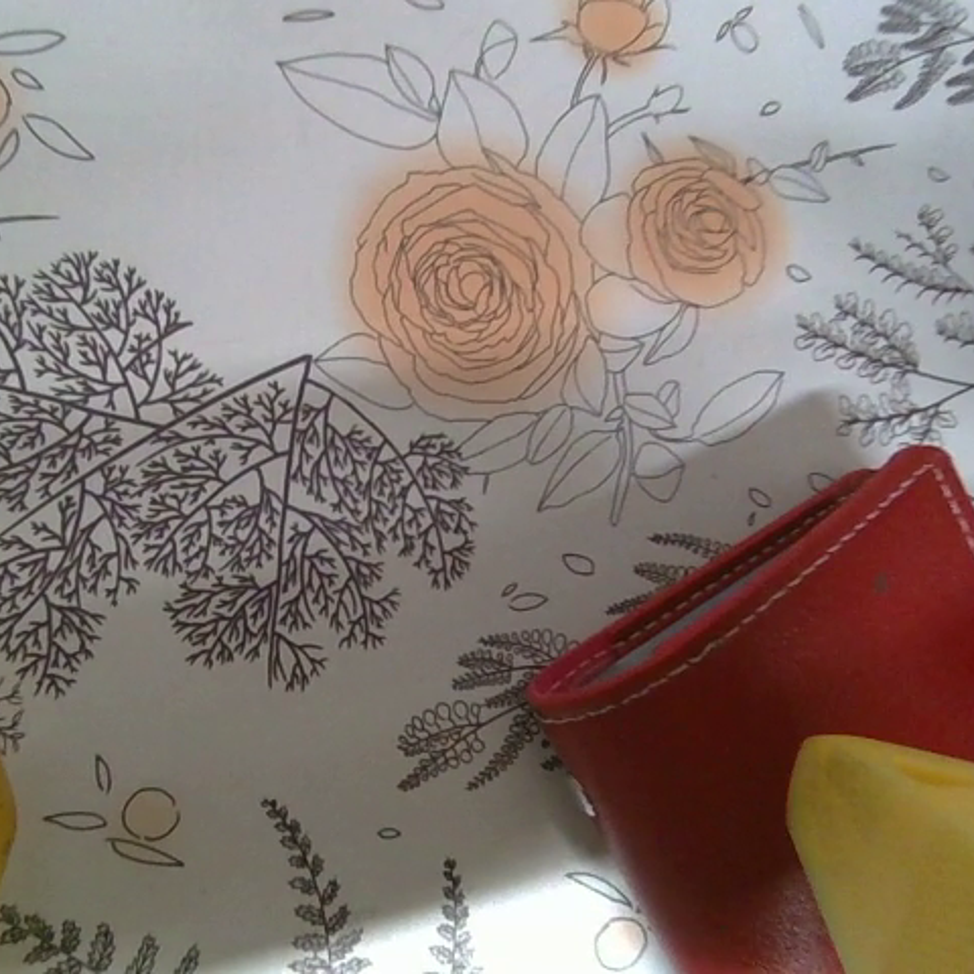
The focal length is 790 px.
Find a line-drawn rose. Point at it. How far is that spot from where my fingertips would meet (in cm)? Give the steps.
Where the fingertips would meet: pixel (401, 777), depth ≈ 9.4 cm
Line-drawn rose: pixel (471, 274), depth ≈ 12.4 cm
Ahead = object depth - fingertip depth = 12.4 - 9.4 = 3.0 cm
Right of the fingertips ≈ 1.2 cm
Down from the fingertips ≈ -6.8 cm
Distance = √(ahead² + right² + down²) = √(3.0² + 1.2² + (-6.8)²) = 7.5 cm
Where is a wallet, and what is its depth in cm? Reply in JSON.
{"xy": [869, 617], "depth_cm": 10.8}
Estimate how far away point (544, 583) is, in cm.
12.2
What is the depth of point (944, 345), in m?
0.142
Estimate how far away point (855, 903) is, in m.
0.082
